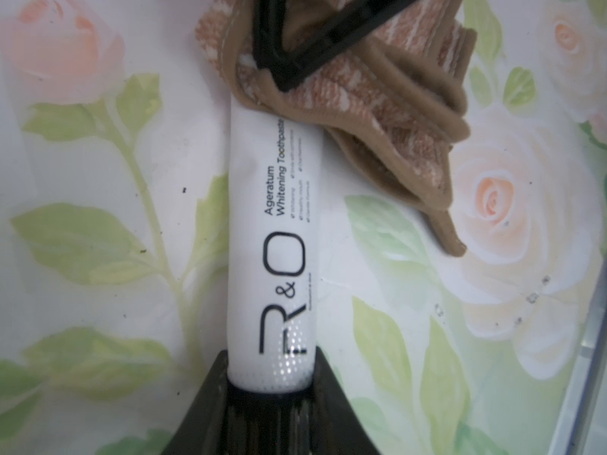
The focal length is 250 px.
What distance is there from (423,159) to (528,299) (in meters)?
0.097

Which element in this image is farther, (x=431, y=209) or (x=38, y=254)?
(x=431, y=209)

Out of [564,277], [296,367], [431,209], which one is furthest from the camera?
[564,277]

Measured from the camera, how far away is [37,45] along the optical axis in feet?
0.284

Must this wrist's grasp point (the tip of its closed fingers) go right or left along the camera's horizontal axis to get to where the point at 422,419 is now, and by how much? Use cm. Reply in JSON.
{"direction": "right", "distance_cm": 6.1}

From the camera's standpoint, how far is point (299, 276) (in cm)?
8.2

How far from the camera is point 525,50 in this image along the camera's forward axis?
18.4cm

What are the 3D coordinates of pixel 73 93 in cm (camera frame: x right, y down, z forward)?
(-9.0, -4.9, 8.9)

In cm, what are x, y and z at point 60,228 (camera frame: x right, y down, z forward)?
(-8.7, 0.0, 8.1)

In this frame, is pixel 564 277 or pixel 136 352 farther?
pixel 564 277

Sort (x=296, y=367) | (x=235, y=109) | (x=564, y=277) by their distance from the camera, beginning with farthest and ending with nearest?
(x=564, y=277) → (x=235, y=109) → (x=296, y=367)

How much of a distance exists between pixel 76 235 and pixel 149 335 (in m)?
0.043

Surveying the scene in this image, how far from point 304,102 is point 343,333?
88 millimetres

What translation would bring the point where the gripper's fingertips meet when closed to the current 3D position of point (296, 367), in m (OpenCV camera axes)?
(0.009, -0.010, -0.019)

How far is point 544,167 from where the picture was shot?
0.169 metres

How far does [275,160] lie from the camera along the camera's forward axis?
90mm

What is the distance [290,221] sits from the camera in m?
0.086

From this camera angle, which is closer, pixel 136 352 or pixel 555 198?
pixel 136 352

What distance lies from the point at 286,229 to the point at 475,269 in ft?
0.358

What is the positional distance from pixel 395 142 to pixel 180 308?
10.4 centimetres

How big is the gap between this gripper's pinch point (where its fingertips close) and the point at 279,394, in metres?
0.023

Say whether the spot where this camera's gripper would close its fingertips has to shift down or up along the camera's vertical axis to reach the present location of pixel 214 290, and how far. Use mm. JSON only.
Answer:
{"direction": "up", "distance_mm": 26}

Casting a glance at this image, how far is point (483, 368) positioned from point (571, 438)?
5.7 centimetres

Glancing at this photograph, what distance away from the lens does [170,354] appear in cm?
8.7

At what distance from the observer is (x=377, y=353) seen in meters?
0.115

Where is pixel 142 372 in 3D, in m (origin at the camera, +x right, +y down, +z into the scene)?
(-0.056, 0.047, 0.083)

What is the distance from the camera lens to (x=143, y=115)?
9.6 cm
